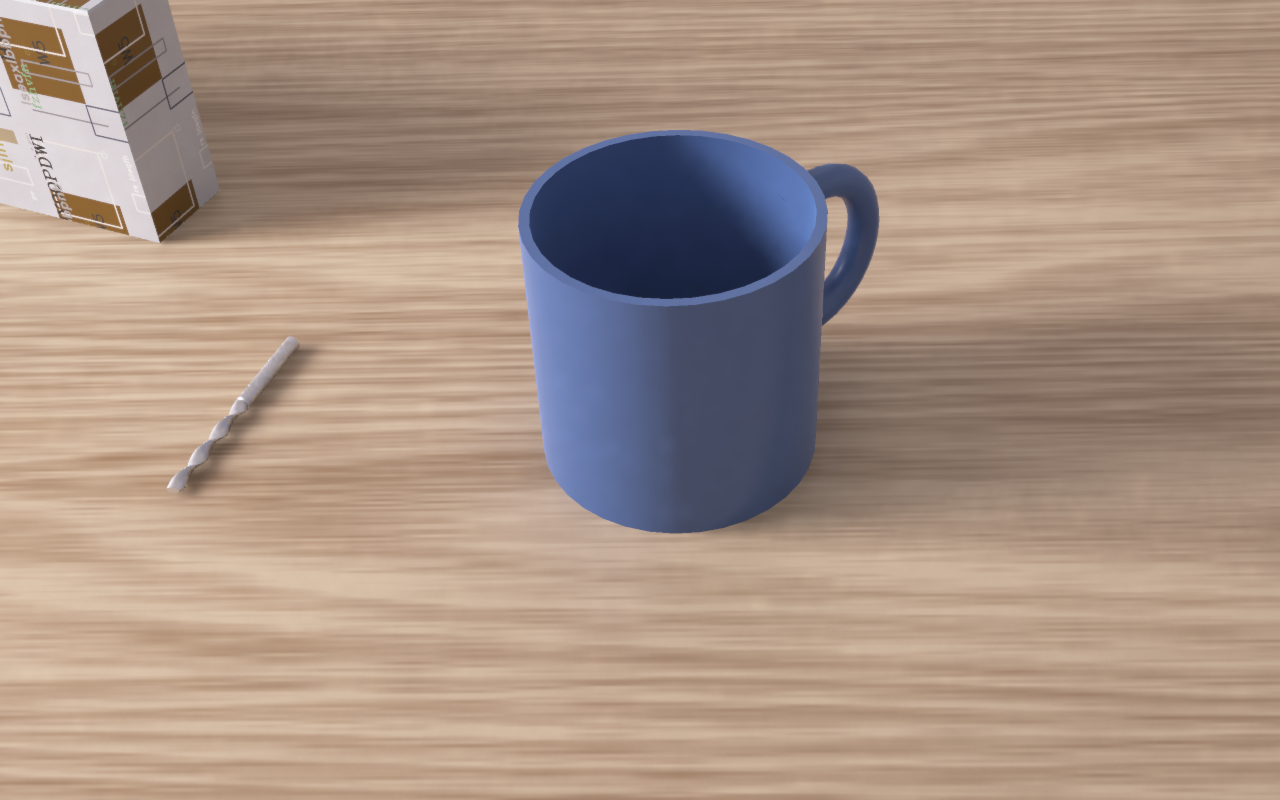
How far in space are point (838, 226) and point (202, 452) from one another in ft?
0.777

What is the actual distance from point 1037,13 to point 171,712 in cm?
47.4

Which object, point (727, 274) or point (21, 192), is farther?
point (21, 192)

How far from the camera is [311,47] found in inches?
25.77

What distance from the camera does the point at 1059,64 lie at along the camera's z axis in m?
0.616

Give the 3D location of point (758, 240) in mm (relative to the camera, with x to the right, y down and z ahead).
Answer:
(36, -48, 443)

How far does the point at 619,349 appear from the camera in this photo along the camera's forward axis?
382 millimetres

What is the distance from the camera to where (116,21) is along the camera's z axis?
0.495 metres

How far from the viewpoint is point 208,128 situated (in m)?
0.606

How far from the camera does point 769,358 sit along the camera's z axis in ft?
1.281

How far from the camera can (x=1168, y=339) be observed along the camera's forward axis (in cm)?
48.0

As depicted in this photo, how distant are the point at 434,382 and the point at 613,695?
141 millimetres

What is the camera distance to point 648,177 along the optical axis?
0.438 m

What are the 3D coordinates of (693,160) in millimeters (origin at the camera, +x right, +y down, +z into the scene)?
(16, -71, 435)

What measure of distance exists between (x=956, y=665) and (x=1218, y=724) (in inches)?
2.57

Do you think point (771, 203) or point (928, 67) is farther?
point (928, 67)

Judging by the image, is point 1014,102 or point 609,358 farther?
point 1014,102
